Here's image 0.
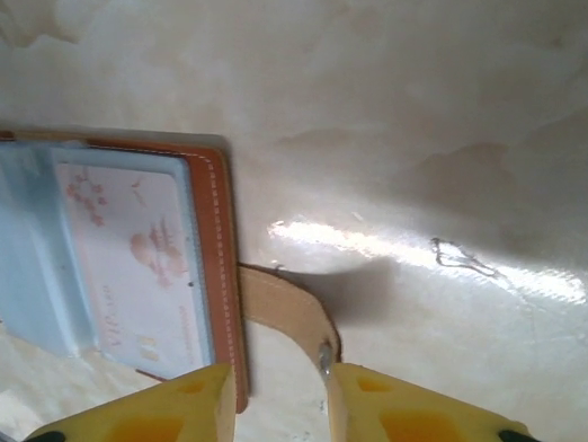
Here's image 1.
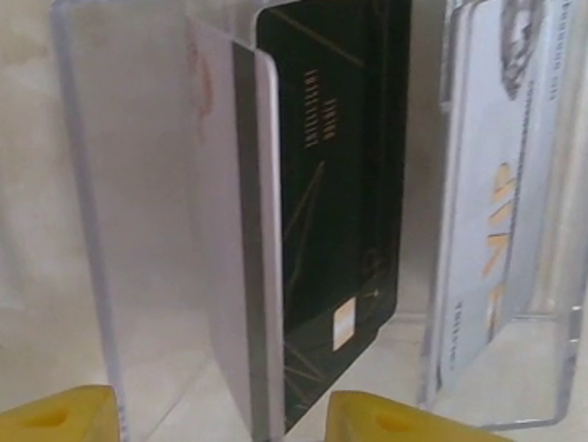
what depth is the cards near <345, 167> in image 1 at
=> approximately 14.4 centimetres
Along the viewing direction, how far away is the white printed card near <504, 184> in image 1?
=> approximately 14.6 centimetres
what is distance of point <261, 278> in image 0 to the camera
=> approximately 14.8 centimetres
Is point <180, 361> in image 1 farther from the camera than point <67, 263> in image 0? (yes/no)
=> yes
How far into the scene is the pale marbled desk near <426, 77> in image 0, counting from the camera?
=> approximately 10.4 centimetres
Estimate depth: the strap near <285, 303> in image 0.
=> approximately 14.7 centimetres
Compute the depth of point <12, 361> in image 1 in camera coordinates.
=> approximately 21.0 centimetres
